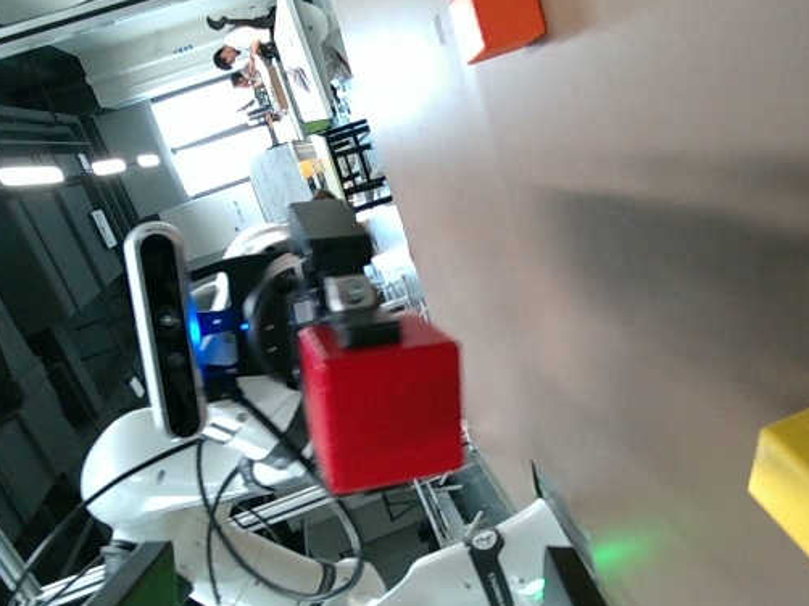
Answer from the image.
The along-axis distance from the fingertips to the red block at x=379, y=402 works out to 10 centimeters.
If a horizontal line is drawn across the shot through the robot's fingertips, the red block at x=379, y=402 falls above it.
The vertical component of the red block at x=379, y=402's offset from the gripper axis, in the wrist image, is 2 centimeters up.
